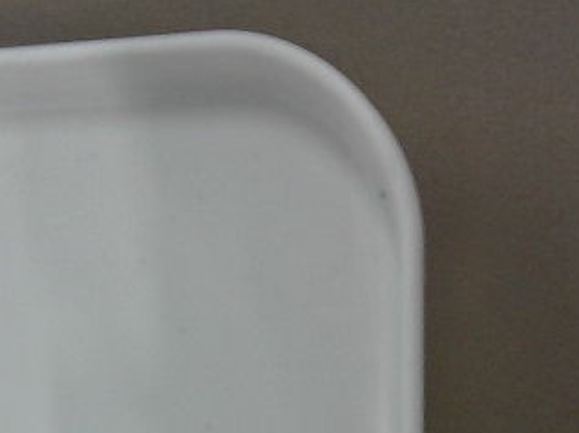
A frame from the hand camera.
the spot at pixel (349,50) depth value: 6.9in
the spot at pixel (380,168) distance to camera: 6.7in
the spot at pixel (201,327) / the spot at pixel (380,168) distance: 2.1in
